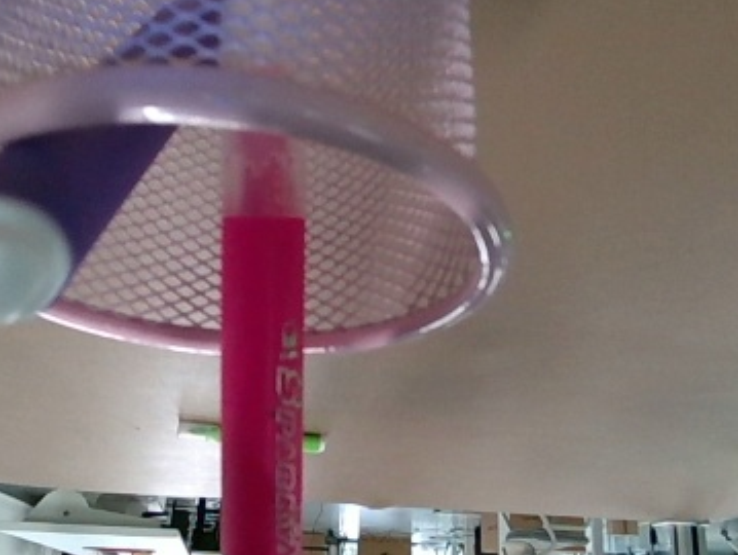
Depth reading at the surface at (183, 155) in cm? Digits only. 12.6
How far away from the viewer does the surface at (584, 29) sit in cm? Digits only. 21.7
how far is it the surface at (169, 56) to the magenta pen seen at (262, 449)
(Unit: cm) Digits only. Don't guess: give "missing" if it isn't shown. 6.9
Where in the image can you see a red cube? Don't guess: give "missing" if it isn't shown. missing
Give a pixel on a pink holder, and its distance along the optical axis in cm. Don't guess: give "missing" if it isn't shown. (449, 181), 10.2 cm
